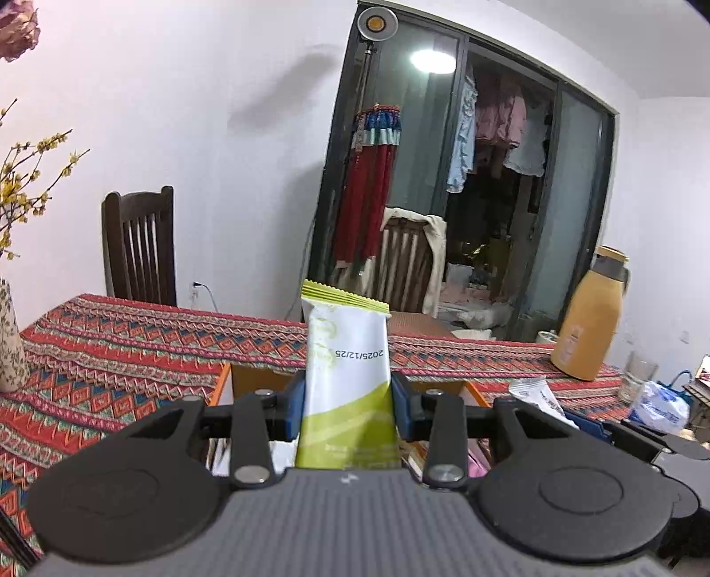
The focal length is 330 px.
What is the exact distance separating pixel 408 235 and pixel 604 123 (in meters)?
2.174

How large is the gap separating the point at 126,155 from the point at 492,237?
384.9cm

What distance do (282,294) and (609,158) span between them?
282.1 centimetres

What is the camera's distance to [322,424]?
0.116 meters

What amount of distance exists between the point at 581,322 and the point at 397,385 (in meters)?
0.702

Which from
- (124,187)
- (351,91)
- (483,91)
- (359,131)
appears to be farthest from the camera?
(483,91)

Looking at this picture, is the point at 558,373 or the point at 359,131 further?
the point at 359,131

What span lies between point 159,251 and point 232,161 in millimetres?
890

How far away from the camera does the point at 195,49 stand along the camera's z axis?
868 mm

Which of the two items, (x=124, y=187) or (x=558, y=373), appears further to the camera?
(x=124, y=187)

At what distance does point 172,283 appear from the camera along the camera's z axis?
106.7 cm

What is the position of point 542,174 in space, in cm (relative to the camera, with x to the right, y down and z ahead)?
(177.5, -111.9, 254.5)

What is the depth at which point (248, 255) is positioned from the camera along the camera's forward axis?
183.1 cm

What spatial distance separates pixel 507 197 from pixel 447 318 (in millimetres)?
1764

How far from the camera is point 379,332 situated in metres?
0.152

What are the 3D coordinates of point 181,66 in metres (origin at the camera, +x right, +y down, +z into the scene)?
(-0.577, -0.781, 0.820)

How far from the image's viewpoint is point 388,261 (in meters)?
1.658

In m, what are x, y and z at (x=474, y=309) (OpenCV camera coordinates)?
(1.286, 0.137, 3.293)

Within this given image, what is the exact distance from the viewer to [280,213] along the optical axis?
1.802 metres

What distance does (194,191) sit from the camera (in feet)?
4.291

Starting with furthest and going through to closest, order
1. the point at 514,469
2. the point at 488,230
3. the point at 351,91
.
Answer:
the point at 488,230 → the point at 351,91 → the point at 514,469

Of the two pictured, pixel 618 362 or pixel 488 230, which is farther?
pixel 488 230

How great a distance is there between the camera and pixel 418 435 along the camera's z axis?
3.93 inches
